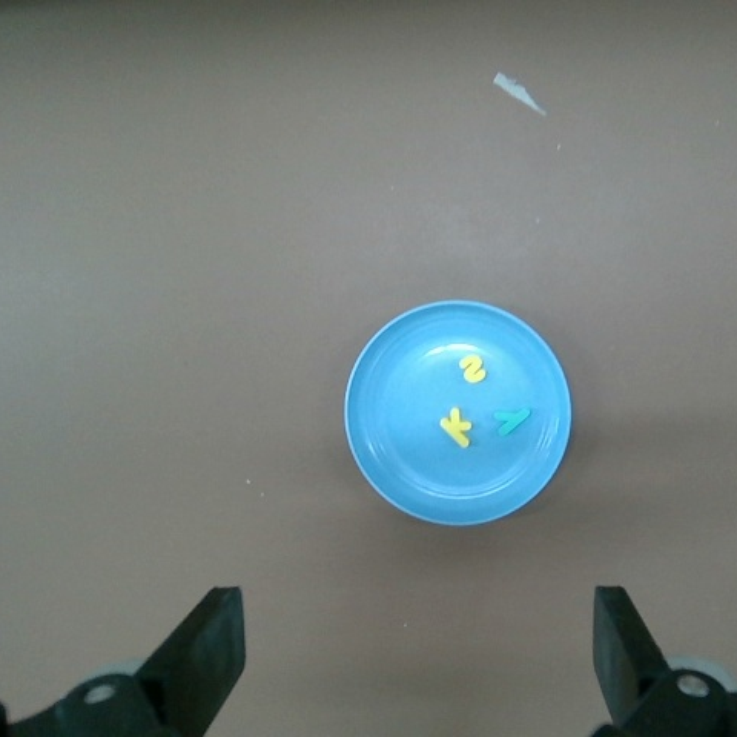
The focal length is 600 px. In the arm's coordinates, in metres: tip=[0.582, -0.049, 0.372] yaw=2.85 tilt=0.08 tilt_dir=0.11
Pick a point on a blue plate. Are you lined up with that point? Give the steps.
Blue plate: at (458, 407)
Where the gripper would land: (478, 394)
Offset right in the picture ≈ -0.017 m
Offset up in the picture ≈ -0.011 m
Picture right, in the arm's axes = (cos(yaw), sin(yaw)) = (cos(2.85), sin(2.85)) = (-0.958, 0.287)
Picture up, in the arm's axes = (-sin(yaw), cos(yaw)) = (-0.287, -0.958)
Move = offset right × picture right + offset up × picture up = -0.017 × (-0.958, 0.287) + (-0.011) × (-0.287, -0.958) = (0.019, 0.006) m
Goal = tip + move = (0.582, -0.049) + (0.019, 0.006) = (0.601, -0.043) m
Length of the move = √(0.019² + 0.006²) = 0.01992 m
Lined up (within 0.02 m)? 0.01992 < 0.02, so yes
